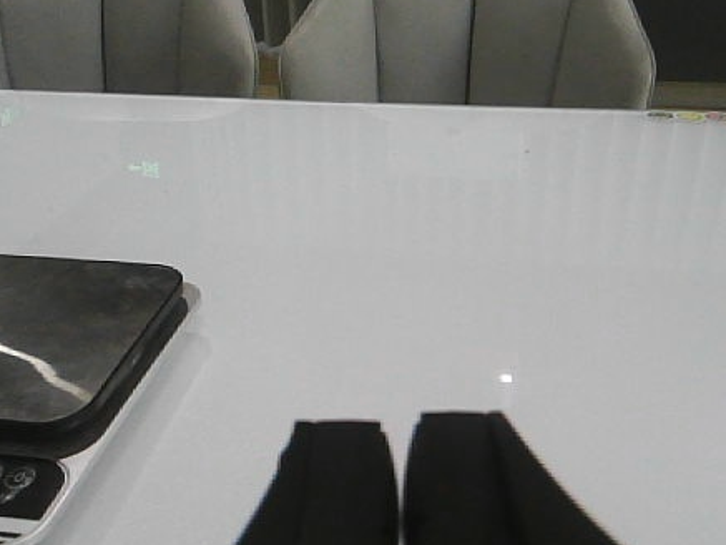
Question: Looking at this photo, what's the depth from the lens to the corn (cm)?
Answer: I can't find the corn in this picture.

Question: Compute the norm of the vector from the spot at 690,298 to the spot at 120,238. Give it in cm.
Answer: ~38.7cm

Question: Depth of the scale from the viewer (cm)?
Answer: ~39.4cm

